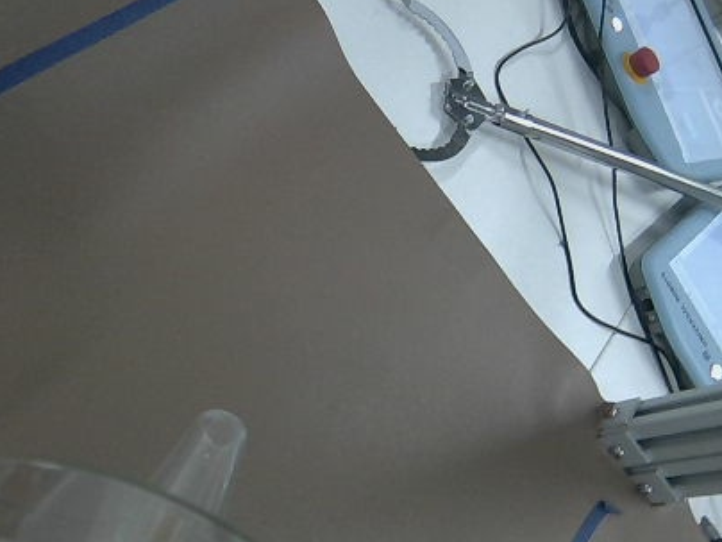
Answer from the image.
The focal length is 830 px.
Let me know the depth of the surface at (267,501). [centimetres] 37.6 cm from the camera.
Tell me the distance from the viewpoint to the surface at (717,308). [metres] 0.822 m, roughly.
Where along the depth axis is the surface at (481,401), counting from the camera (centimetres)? Looks like 48.0 cm.
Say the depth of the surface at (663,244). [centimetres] 82.1 cm from the camera.
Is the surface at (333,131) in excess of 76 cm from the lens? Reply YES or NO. NO
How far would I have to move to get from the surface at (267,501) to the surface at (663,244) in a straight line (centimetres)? Approximately 57.2 cm.
